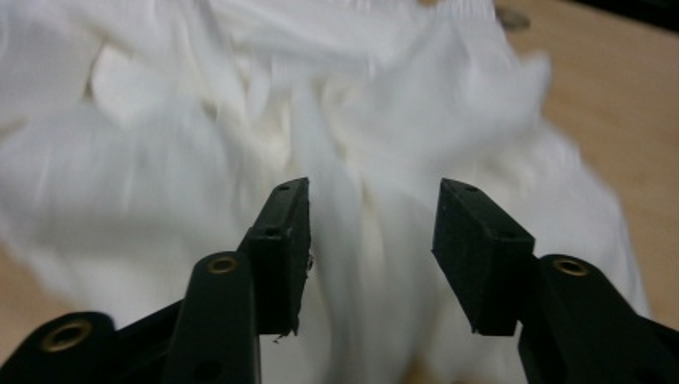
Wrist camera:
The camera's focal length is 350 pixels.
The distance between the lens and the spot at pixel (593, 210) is 23 cm.
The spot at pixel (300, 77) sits 28 cm from the camera.
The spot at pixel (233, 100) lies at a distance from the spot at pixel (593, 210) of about 27 cm.
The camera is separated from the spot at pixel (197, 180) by 22 cm.
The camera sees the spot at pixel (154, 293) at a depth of 19 cm.
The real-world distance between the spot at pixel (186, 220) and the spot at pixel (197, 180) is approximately 3 cm.
